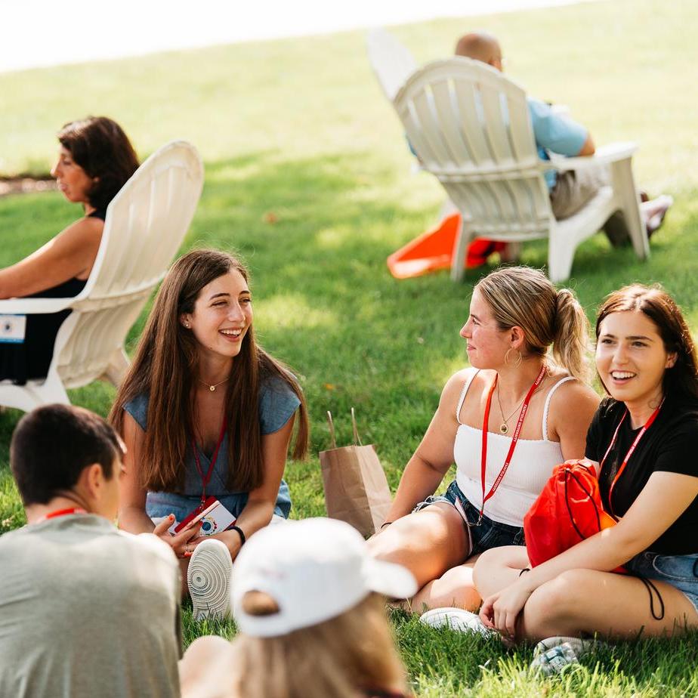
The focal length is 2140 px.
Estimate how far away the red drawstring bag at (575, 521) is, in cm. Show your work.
Endpoints: (593, 464), (531, 567)
Physical size ≈ 34.9 cm
Size in pixels = √((593 - 531)² + (567 - 464)²) = 120 px
Distance from the camera = focal length × physical size / size in pixels = 2140 × 34.9 / 120 = 622.4 cm
